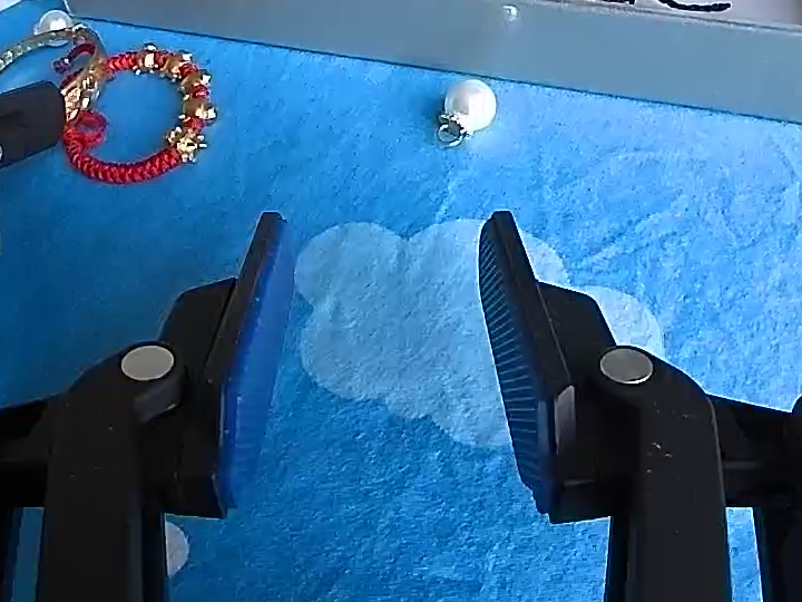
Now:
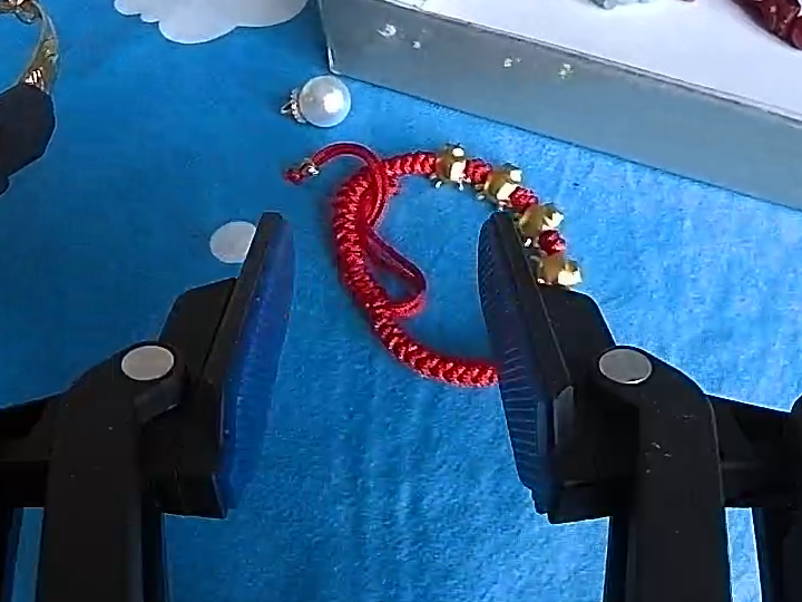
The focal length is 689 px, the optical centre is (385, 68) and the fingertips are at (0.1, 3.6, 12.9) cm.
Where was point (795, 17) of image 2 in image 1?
out of view
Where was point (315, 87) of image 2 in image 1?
[47, 20]
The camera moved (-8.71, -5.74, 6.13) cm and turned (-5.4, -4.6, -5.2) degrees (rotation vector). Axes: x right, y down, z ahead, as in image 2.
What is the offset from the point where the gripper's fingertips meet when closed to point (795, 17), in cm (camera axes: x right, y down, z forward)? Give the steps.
Same point in image 1: out of view, so can't triangulate
Estimated depth ≈ 18.9 cm
Right of the camera ≈ 12.9 cm
Down from the camera ≈ -1.6 cm
Offset = (right, down, depth) − fingertips = (12.9, -1.6, 18.9) − (0.1, 3.6, 12.9) = (12.8, -5.2, 6.0) cm
Is that point where the fingertips would close? no
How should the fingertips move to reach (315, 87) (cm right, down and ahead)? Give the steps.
Same point in image 1: (47, 20)
Lens distortion: too large to triangulate
Estimated depth ≈ 18.3 cm
Right of the camera = (x − centre x) × depth ÷ focal length = (315 − 385) × 18.3 ÷ 689 = -1.9 cm
Down from the camera = (y − centre y) × depth ÷ focal length = (87 − 68) × 18.3 ÷ 689 = 0.5 cm
Offset = (right, down, depth) − fingertips = (-1.9, 0.5, 18.3) − (0.1, 3.6, 12.9) = (-2.0, -3.1, 5.4) cm
Is that point where the fingertips would close? no
